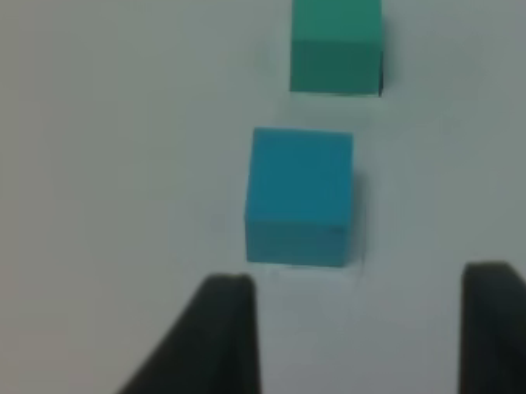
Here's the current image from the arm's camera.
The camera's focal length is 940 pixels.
* **the sky-blue cube at [303, 194] depth value:** 36.5 cm.
* **the teal-green cube at [335, 31] depth value:** 41.4 cm.
* **the sky-blue cube at [303, 194] horizontal offset from tool tip:** Left by 0.2 cm.
